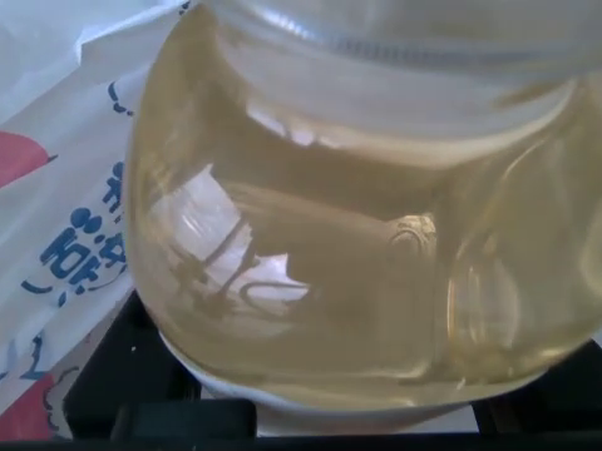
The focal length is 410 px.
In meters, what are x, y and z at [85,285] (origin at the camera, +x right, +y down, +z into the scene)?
(-0.082, 0.023, 0.153)

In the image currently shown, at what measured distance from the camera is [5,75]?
0.131 m

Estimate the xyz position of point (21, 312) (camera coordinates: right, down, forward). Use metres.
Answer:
(-0.103, 0.032, 0.147)

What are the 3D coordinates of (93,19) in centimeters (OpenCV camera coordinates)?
(-7.2, -7.2, 13.9)

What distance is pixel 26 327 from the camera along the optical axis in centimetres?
14.7

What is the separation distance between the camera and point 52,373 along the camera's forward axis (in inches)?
5.96

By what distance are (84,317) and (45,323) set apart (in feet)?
0.043

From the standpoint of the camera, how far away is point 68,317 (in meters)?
0.151

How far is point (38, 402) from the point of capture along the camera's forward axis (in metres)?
0.148

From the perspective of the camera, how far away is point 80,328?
0.153 metres

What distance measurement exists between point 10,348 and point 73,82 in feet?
0.325

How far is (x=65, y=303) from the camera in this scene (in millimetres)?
150

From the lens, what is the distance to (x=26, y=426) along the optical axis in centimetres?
14.6

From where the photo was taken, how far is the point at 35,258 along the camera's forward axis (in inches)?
5.87
